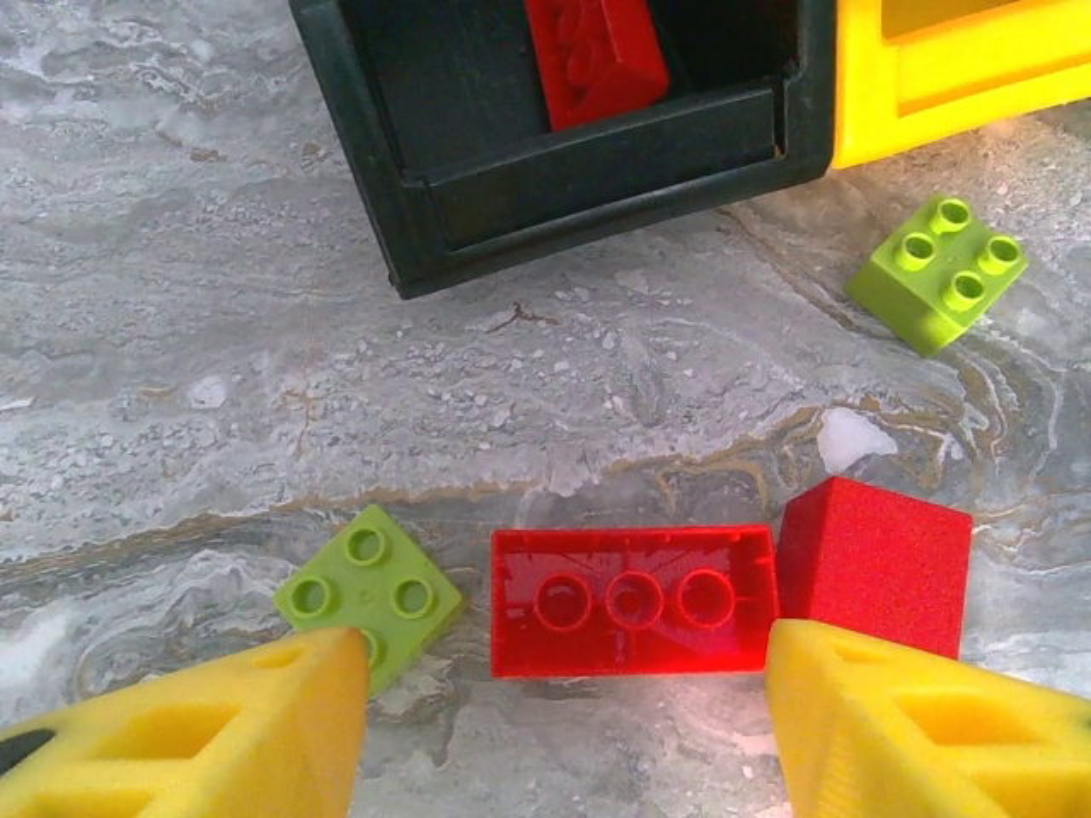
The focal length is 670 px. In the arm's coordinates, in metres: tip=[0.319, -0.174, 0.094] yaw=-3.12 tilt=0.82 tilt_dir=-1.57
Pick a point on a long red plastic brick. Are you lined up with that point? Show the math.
Long red plastic brick: at (631, 600)
Going straight down, the gripper lands at: (558, 665)
Error right in the picture ≈ 0.016 m
Error up in the picture ≈ 0.014 m
Picture right, in the arm's axes = (cos(yaw), sin(yaw)) = (cos(-3.12), sin(-3.12)) = (-1.000, -0.022)
Picture up, in the arm's axes = (-sin(yaw), cos(yaw)) = (0.022, -1.000)
Move = error right × picture right + error up × picture up = 0.016 × (-1.000, -0.022) + 0.014 × (0.022, -1.000) = (-0.016, -0.014) m
Goal = tip + move = (0.319, -0.174) + (-0.016, -0.014) = (0.303, -0.188) m
Length of the move = √((-0.016)² + (-0.014)²) = 0.021 m
Lined up (within 0.02 m)? 0.021 ≥ 0.02, so no
